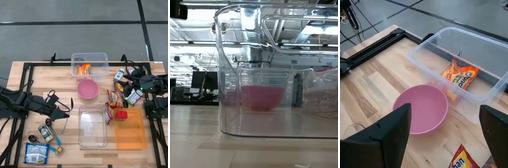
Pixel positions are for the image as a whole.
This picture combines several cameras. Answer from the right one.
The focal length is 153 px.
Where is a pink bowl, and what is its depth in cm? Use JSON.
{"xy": [421, 108], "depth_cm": 46.1}
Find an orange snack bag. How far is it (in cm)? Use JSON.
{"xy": [459, 77], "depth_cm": 47.9}
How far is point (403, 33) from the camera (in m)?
0.773
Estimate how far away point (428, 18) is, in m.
2.846
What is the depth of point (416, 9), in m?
3.255
